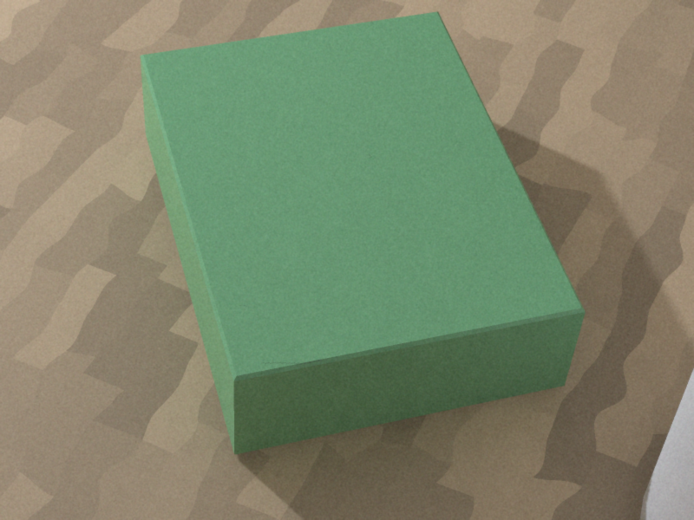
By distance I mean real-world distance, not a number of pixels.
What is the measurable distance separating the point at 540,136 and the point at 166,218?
0.112m

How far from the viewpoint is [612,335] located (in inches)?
15.04

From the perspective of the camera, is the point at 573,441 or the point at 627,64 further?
the point at 627,64

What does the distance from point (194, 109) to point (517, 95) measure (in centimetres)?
10.7

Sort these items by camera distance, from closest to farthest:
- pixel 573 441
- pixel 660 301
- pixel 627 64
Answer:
pixel 573 441 < pixel 660 301 < pixel 627 64

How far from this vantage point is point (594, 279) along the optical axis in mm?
394

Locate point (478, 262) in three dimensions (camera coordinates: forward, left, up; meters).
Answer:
(0.354, -0.032, -0.001)

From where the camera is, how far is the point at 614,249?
1.318ft

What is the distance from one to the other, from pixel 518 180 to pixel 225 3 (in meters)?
0.133

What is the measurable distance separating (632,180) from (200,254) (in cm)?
13.6

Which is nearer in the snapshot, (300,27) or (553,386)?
(553,386)

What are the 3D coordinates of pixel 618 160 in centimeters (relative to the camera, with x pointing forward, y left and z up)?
(42.4, -7.8, 2.9)

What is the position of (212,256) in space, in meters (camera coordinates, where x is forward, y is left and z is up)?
(0.351, 0.032, 0.001)

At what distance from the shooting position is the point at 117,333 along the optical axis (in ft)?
1.227

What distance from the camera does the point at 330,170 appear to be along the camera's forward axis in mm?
372

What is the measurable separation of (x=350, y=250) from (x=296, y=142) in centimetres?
3.9

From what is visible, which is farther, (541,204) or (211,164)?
(541,204)

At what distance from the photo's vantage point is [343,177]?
370 millimetres

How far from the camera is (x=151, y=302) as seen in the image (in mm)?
381

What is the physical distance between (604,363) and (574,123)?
0.088 metres

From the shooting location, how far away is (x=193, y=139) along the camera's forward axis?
1.234 feet

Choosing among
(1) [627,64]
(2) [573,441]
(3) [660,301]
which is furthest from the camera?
(1) [627,64]

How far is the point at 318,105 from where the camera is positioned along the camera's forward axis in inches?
15.23
